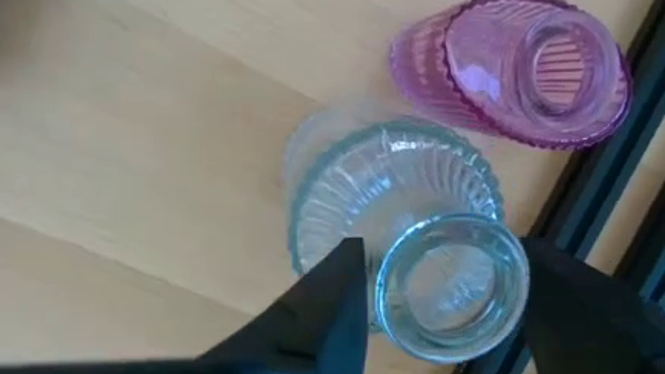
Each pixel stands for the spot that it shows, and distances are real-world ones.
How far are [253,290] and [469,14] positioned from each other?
14.1cm

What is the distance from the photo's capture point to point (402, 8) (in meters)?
0.20

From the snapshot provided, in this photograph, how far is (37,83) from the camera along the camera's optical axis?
0.629 feet

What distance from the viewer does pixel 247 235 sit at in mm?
211

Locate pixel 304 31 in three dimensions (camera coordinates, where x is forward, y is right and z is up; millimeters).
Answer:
(198, -11, 61)

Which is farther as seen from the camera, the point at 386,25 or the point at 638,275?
the point at 638,275

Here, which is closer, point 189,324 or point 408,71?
point 408,71

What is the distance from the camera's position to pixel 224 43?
0.20 m

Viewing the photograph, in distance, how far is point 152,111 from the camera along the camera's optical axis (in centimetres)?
19.8

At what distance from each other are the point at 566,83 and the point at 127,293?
0.592 ft

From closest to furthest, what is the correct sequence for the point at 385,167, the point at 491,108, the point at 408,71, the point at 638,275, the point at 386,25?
1. the point at 385,167
2. the point at 491,108
3. the point at 408,71
4. the point at 386,25
5. the point at 638,275

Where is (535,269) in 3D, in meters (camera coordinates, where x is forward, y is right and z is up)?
(0.089, 0.038, -0.015)

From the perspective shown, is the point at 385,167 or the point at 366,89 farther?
the point at 366,89

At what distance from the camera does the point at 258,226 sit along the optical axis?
0.21 metres

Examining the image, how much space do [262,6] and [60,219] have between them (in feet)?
0.37

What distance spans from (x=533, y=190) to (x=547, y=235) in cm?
2.1

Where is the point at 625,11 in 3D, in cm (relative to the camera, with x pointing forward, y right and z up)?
(21.0, 13.2, 7.9)

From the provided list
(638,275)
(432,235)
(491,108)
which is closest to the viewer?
(432,235)

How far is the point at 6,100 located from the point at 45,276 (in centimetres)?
6.7

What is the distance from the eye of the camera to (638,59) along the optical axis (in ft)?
0.68

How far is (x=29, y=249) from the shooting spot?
7.98 inches

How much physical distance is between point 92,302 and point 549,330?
18.4 cm

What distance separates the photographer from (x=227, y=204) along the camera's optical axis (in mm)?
207
